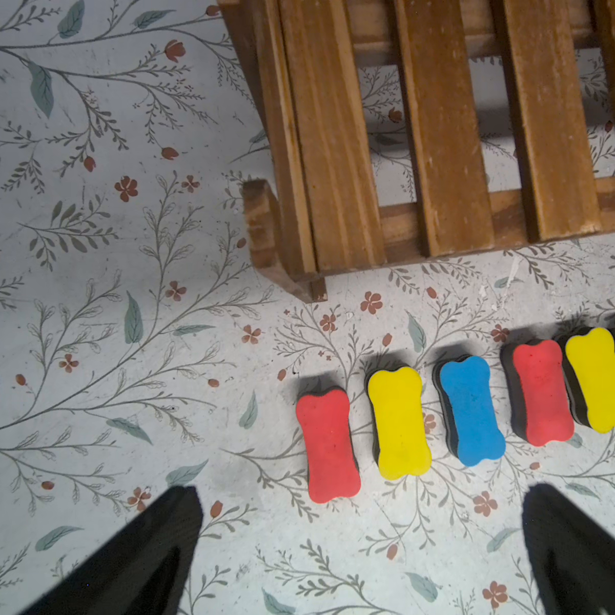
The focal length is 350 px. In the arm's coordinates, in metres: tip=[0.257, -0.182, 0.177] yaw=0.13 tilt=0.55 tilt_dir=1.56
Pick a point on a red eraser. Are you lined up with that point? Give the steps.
Red eraser: at (323, 411)
Going straight down, the gripper lands at: (336, 403)
Offset right in the picture ≈ -0.009 m
Offset up in the picture ≈ -0.005 m
Picture right, in the arm's axes = (cos(yaw), sin(yaw)) = (cos(0.13), sin(0.13)) = (0.992, 0.130)
Picture up, in the arm's axes = (-sin(yaw), cos(yaw)) = (-0.130, 0.992)
Move = offset right · picture right + offset up · picture up = -0.009 · (0.992, 0.130) + (-0.005) · (-0.130, 0.992) = (-0.008, -0.006) m
Goal = tip + move = (0.257, -0.182) + (-0.008, -0.006) = (0.249, -0.188) m
Distance to move = √((-0.008)² + (-0.006)²) = 0.010 m
Lined up (within 0.02 m)? 0.010 < 0.02, so yes
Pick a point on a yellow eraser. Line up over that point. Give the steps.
Yellow eraser: at (402, 449)
Going straight down, the gripper lands at: (336, 403)
Offset right in the picture ≈ 0.045 m
Offset up in the picture ≈ -0.030 m
Picture right, in the arm's axes = (cos(yaw), sin(yaw)) = (cos(0.13), sin(0.13)) = (0.992, 0.130)
Picture up, in the arm's axes = (-sin(yaw), cos(yaw)) = (-0.130, 0.992)
Move = offset right · picture right + offset up · picture up = 0.045 · (0.992, 0.130) + (-0.030) · (-0.130, 0.992) = (0.049, -0.024) m
Goal = tip + move = (0.257, -0.182) + (0.049, -0.024) = (0.306, -0.206) m
Distance to move = √(0.049² + (-0.024)²) = 0.055 m
Lined up before the move (within 0.02 m)? 0.055 ≥ 0.02, so no
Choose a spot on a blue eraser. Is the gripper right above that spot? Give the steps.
Blue eraser: at (474, 436)
Going straight down, the gripper lands at: (336, 403)
Offset right in the picture ≈ 0.097 m
Offset up in the picture ≈ -0.024 m
Picture right, in the arm's axes = (cos(yaw), sin(yaw)) = (cos(0.13), sin(0.13)) = (0.992, 0.130)
Picture up, in the arm's axes = (-sin(yaw), cos(yaw)) = (-0.130, 0.992)
Move = offset right · picture right + offset up · picture up = 0.097 · (0.992, 0.130) + (-0.024) · (-0.130, 0.992) = (0.099, -0.011) m
Goal = tip + move = (0.257, -0.182) + (0.099, -0.011) = (0.356, -0.193) m
Distance to move = √(0.099² + (-0.011)²) = 0.100 m
Lined up (within 0.02 m)? 0.100 ≥ 0.02, so no
